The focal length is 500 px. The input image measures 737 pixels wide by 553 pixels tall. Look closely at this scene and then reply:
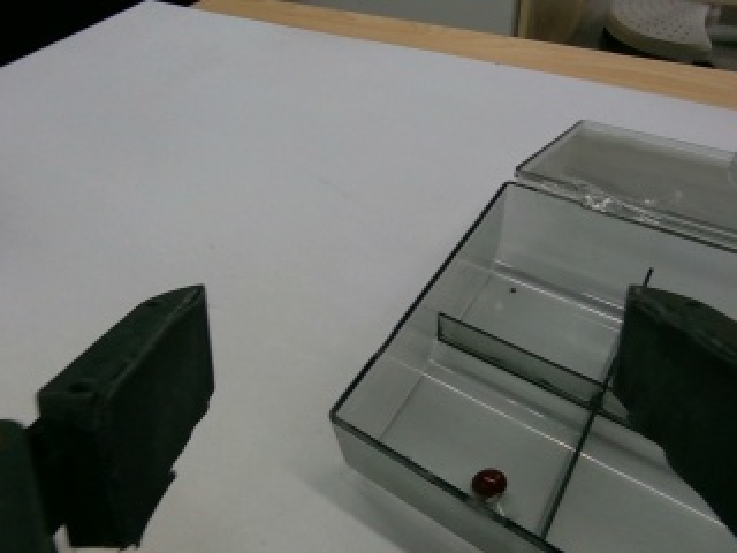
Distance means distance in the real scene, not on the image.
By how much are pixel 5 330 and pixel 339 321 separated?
0.158 meters

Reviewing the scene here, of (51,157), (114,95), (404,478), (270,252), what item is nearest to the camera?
(404,478)

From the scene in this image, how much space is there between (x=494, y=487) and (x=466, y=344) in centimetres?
5.0

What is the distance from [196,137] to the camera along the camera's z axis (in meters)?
0.337

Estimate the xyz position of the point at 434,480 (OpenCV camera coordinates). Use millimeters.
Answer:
(16, 51, 124)

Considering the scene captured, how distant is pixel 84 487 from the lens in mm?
63

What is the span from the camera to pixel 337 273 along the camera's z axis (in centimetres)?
23.7

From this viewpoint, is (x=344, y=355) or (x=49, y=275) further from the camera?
(x=49, y=275)

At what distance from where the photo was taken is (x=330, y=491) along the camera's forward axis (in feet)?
0.549

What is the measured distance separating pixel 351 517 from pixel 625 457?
0.092 metres

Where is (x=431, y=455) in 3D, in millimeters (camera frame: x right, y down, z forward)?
(22, 61, 171)

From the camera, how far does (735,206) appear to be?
234 millimetres

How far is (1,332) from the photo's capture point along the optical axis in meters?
0.231

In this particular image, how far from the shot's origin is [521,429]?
0.174 m

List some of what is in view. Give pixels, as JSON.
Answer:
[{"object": "clear divided box", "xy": [422, 346]}]

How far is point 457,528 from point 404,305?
0.097 m

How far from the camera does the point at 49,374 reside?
21.2 cm

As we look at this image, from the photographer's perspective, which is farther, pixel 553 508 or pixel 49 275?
pixel 49 275
